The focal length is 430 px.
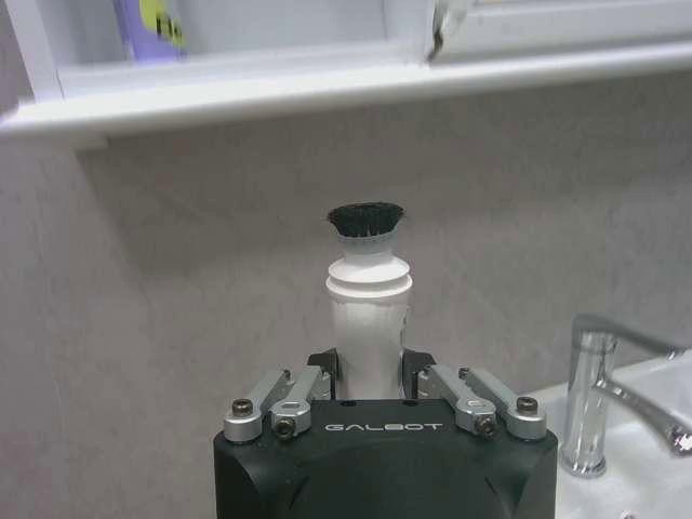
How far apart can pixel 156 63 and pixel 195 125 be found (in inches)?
3.92

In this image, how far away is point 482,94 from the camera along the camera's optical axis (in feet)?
1.483

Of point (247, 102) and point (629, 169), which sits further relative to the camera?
point (629, 169)

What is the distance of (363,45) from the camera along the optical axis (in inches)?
12.50

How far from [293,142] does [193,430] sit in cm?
32.3

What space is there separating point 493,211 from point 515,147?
74 mm

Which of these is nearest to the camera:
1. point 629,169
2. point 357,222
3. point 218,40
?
point 357,222

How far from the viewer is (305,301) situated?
1.490ft

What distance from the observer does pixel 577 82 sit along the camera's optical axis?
47.6 centimetres

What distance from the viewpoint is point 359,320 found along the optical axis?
0.597 feet

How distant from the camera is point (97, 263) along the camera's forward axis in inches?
15.67

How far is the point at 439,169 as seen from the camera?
458mm

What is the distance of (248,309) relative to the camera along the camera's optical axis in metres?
0.441

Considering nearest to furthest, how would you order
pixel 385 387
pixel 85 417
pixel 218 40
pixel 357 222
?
pixel 357 222
pixel 385 387
pixel 218 40
pixel 85 417

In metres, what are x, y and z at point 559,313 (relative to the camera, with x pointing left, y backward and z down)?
(-0.269, -0.539, 0.062)

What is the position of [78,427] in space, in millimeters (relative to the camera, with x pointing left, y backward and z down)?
(274, -426, 166)

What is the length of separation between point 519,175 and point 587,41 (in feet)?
0.522

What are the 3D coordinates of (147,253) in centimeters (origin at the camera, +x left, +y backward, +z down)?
(19.3, -40.7, -1.0)

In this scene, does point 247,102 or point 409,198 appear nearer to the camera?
point 247,102

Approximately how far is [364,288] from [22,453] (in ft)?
1.464

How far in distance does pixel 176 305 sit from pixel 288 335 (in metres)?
0.118

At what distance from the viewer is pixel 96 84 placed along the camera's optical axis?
0.925ft

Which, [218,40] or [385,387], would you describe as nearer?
[385,387]
